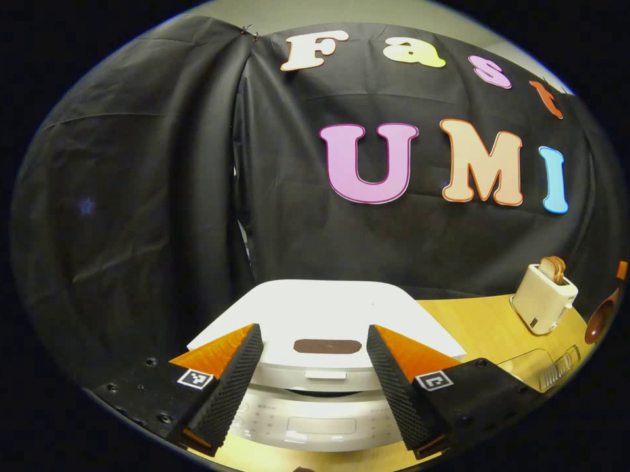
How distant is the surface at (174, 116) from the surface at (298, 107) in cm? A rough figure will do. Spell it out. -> Forty centimetres.
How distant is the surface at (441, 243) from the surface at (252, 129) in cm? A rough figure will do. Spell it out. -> Seventy-five centimetres.
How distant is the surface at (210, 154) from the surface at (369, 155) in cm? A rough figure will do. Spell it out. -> Forty-nine centimetres.
